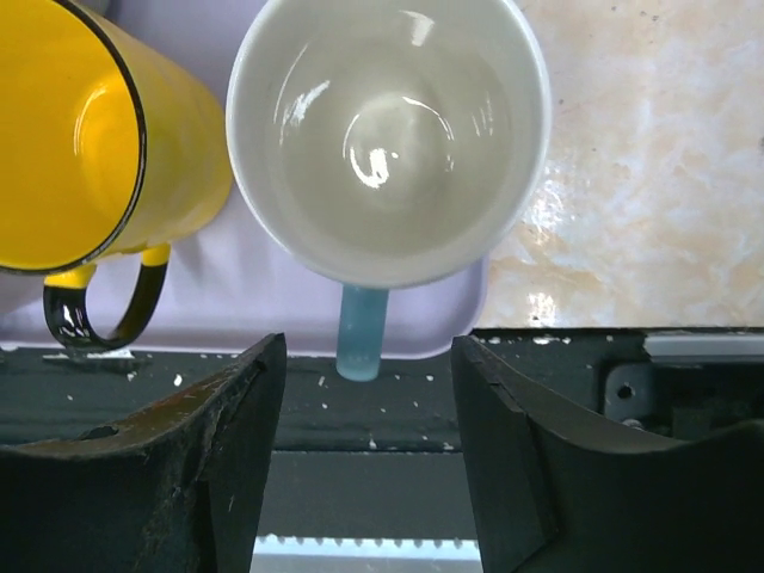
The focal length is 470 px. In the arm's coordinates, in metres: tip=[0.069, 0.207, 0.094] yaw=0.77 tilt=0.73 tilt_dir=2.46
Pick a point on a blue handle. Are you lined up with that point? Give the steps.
Blue handle: at (364, 305)
Spot straight below the gripper: (390, 307)
Gap right in the picture ≈ -0.001 m
Gap up in the picture ≈ 0.018 m
Picture right, in the arm's axes = (cos(yaw), sin(yaw)) = (cos(0.77), sin(0.77)) = (0.718, 0.696)
Picture up, in the arm's axes = (-sin(yaw), cos(yaw)) = (-0.696, 0.718)
Move = gap right × picture right + gap up × picture up = -0.001 × (0.718, 0.696) + 0.018 × (-0.696, 0.718) = (-0.013, 0.012) m
New position = tip + move = (0.069, 0.207) + (-0.013, 0.012) = (0.056, 0.219) m
Distance to move = √((-0.013)² + 0.012²) = 0.018 m
Lined up (within 0.02 m)? 0.018 < 0.02, so yes
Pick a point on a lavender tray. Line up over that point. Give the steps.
Lavender tray: at (234, 289)
Spot straight below the gripper: (390, 307)
Gap right in the picture ≈ -0.079 m
Gap up in the picture ≈ 0.008 m
Picture right, in the arm's axes = (cos(yaw), sin(yaw)) = (cos(0.77), sin(0.77)) = (0.718, 0.696)
Picture up, in the arm's axes = (-sin(yaw), cos(yaw)) = (-0.696, 0.718)
Move = gap right × picture right + gap up × picture up = -0.079 × (0.718, 0.696) + 0.008 × (-0.696, 0.718) = (-0.062, -0.049) m
New position = tip + move = (0.069, 0.207) + (-0.062, -0.049) = (0.007, 0.158) m
Distance to move = √((-0.062)² + (-0.049)²) = 0.079 m
Lined up to begin with (within 0.02 m)? 0.079 ≥ 0.02, so no
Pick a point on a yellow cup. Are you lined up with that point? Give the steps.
Yellow cup: at (115, 167)
Spot straight below the gripper: (390, 307)
Gap right in the picture ≈ -0.129 m
Gap up in the picture ≈ 0.067 m
Picture right, in the arm's axes = (cos(yaw), sin(yaw)) = (cos(0.77), sin(0.77)) = (0.718, 0.696)
Picture up, in the arm's axes = (-sin(yaw), cos(yaw)) = (-0.696, 0.718)
Move = gap right × picture right + gap up × picture up = -0.129 × (0.718, 0.696) + 0.067 × (-0.696, 0.718) = (-0.139, -0.042) m
New position = tip + move = (0.069, 0.207) + (-0.139, -0.042) = (-0.070, 0.165) m
Distance to move = √((-0.139)² + (-0.042)²) = 0.145 m
Lined up (within 0.02 m)? 0.145 ≥ 0.02, so no
